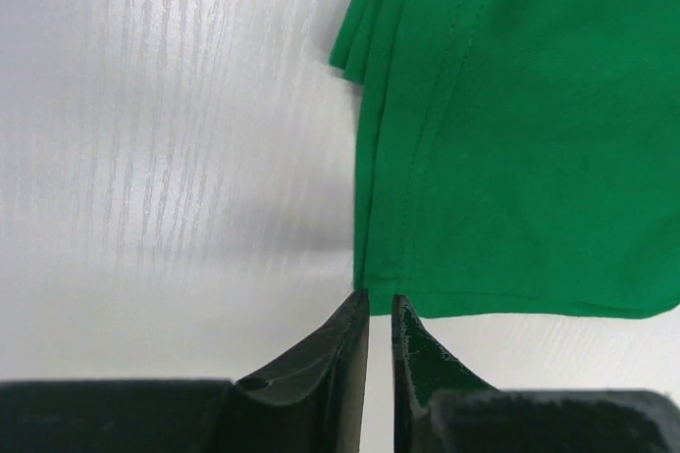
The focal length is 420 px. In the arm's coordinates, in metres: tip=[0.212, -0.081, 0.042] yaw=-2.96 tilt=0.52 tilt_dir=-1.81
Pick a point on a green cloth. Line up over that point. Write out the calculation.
Green cloth: pixel (585, 142)
Where the gripper would land: (367, 267)
Gap right in the image ≈ 0.086 m
Gap up in the image ≈ 0.050 m
Image right, in the arm's axes = (cos(yaw), sin(yaw)) = (cos(-2.96), sin(-2.96)) = (-0.984, -0.181)
Image up, in the arm's axes = (-sin(yaw), cos(yaw)) = (0.181, -0.984)
Move = gap right × image right + gap up × image up = 0.086 × (-0.984, -0.181) + 0.050 × (0.181, -0.984) = (-0.076, -0.065) m
Goal = tip + move = (0.212, -0.081) + (-0.076, -0.065) = (0.136, -0.146) m
Distance to move = √((-0.076)² + (-0.065)²) = 0.100 m
Already lined up (within 0.02 m)? 0.100 ≥ 0.02, so no
